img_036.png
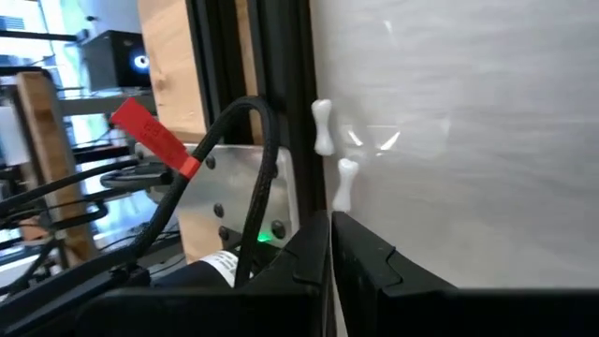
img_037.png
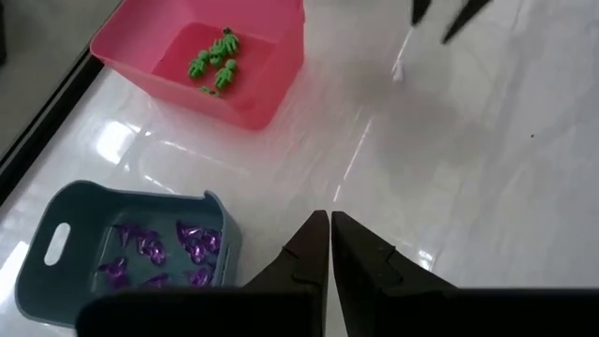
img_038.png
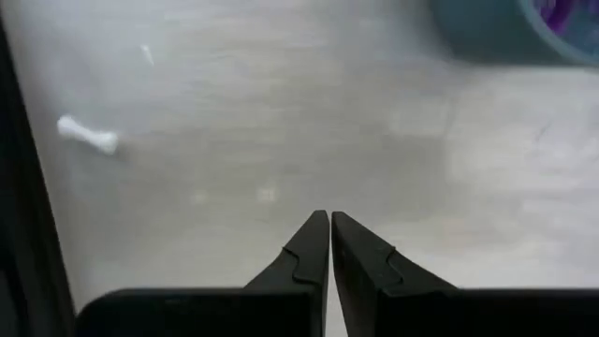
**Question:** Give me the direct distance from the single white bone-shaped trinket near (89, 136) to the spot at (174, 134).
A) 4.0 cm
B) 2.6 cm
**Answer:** A

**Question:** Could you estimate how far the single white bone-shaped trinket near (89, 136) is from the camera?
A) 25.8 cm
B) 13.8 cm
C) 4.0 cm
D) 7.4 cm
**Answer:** B

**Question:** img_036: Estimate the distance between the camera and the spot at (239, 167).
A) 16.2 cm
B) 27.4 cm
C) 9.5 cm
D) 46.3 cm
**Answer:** A

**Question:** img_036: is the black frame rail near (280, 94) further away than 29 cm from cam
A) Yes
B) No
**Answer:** B

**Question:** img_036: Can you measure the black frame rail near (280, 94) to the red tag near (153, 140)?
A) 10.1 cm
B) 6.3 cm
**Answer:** B

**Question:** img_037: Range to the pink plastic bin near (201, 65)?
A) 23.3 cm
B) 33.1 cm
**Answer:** B

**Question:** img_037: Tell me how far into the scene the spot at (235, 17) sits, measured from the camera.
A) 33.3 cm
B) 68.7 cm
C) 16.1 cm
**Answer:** A

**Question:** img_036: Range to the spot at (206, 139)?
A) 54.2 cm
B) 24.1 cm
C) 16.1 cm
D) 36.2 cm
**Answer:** C

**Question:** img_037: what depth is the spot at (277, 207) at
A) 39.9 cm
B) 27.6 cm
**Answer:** B

